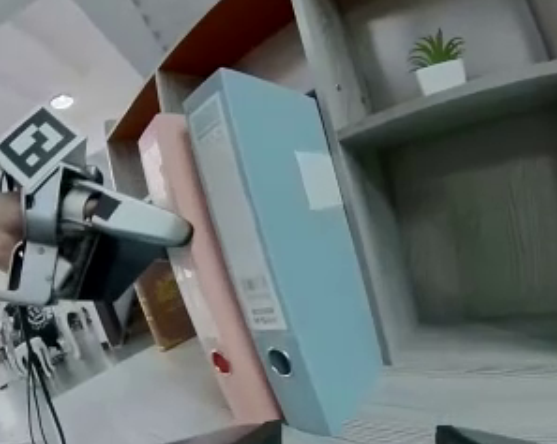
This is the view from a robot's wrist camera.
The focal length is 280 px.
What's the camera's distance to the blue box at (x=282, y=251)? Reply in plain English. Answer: It's about 8.5 in away.
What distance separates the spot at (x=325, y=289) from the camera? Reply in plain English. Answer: The depth is 9.6 in.
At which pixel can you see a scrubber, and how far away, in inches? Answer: I'd need a view that shows the scrubber, and this one doesn't.
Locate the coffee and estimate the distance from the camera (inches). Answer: I don't see the coffee anywhere in the frame.
